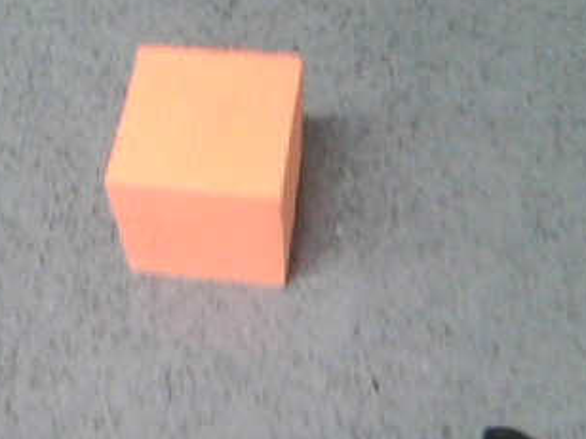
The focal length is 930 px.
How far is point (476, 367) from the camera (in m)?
0.325
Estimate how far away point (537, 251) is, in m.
0.345
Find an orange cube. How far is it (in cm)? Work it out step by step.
Pixel: (206, 151)
Edge pixels: (192, 276), (215, 49)
Span in the image = sqrt((215 - 192)^2 + (276 - 49)^2) = 228 px
Real span ≈ 8.3 cm
Distance = focal length * real span / span in the image = 930 * 8.3 / 228 = 33.9 cm
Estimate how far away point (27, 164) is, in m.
0.394
